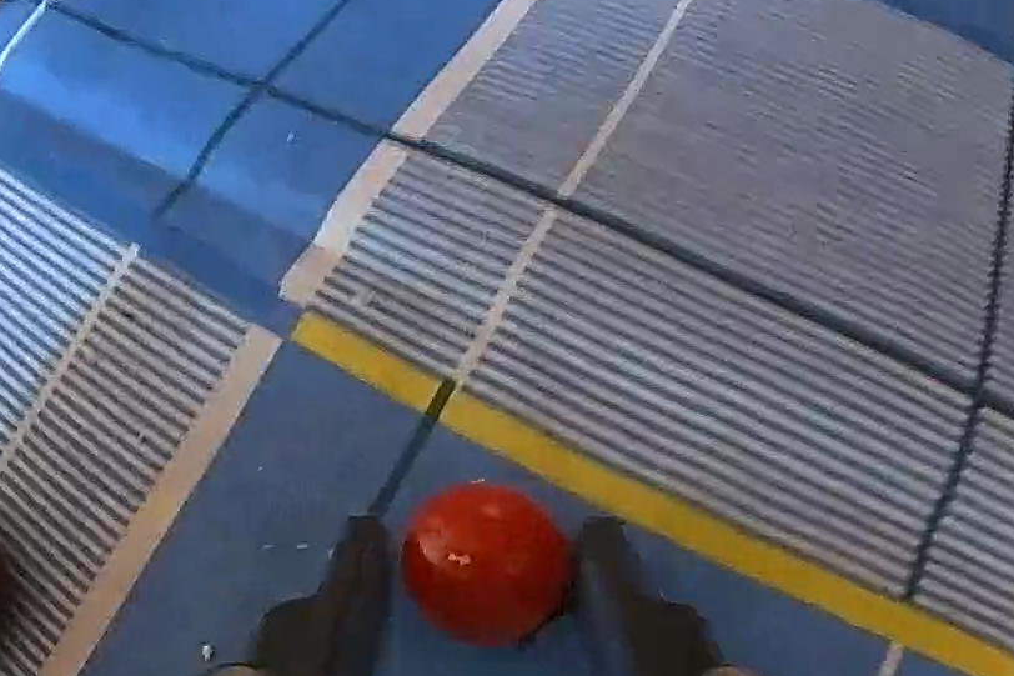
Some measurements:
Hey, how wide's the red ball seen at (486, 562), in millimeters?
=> 27mm
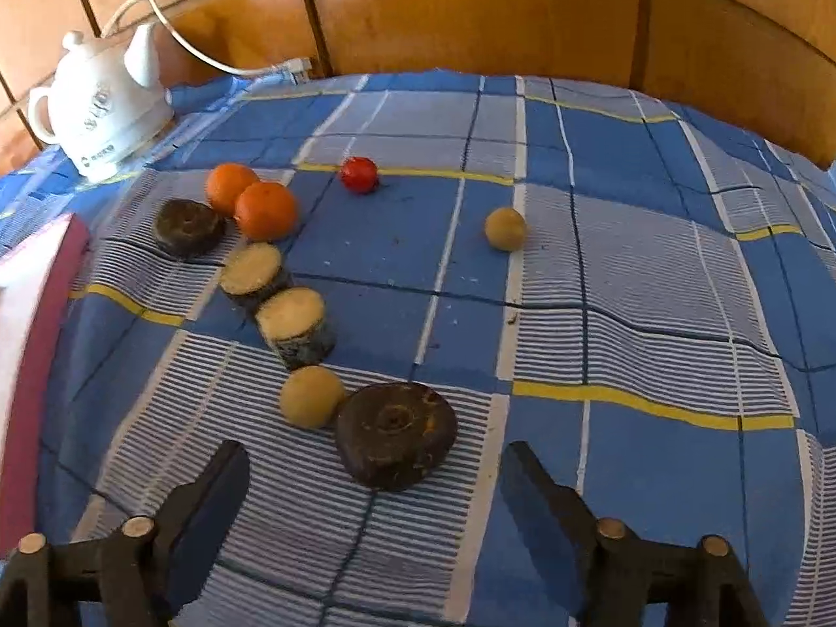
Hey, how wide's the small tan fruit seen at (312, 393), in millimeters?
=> 24mm
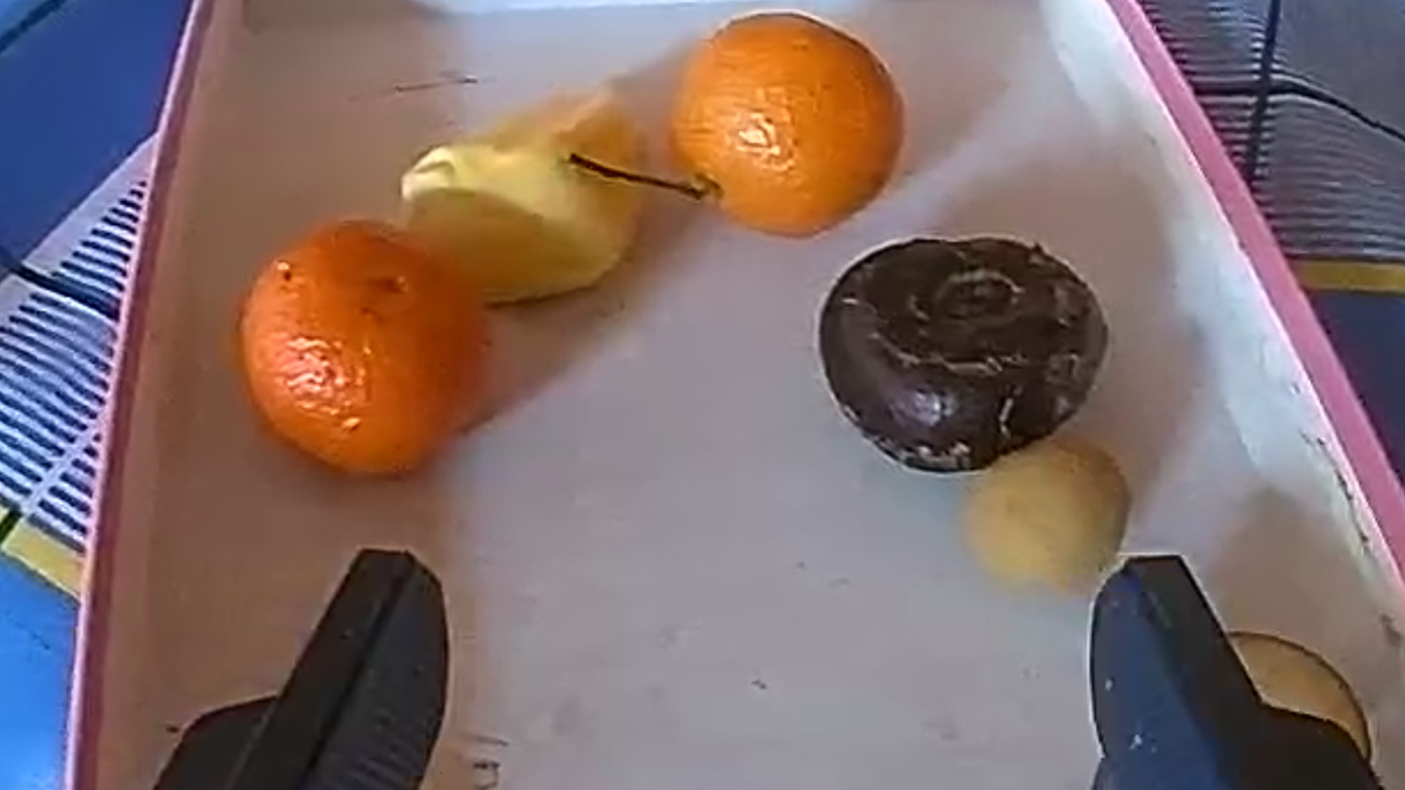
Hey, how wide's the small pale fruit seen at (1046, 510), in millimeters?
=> 25mm
